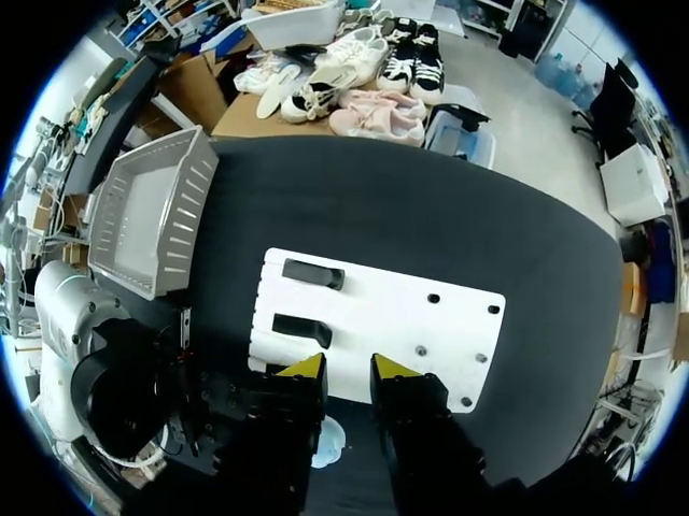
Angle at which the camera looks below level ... 80 degrees
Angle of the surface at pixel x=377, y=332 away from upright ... 90 degrees
